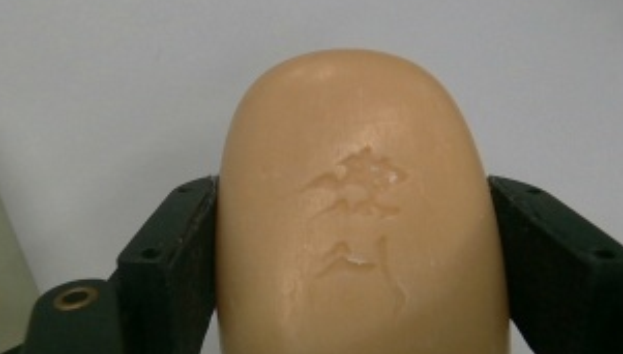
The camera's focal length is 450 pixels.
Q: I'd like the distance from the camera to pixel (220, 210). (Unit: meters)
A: 0.088
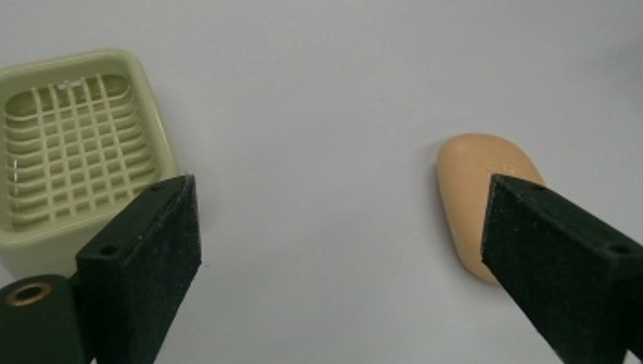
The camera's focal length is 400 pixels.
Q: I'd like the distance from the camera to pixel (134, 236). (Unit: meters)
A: 0.069
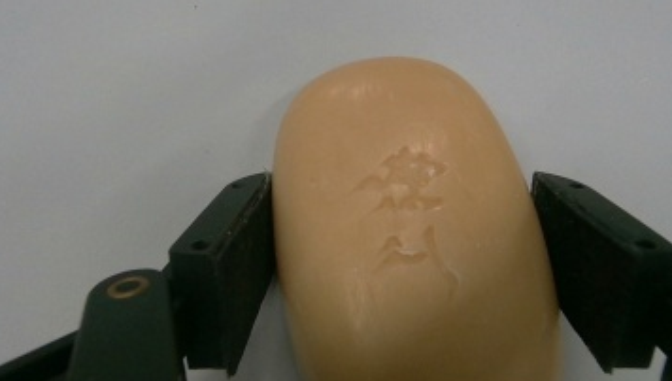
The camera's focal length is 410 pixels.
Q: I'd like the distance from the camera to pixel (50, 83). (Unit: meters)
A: 0.127
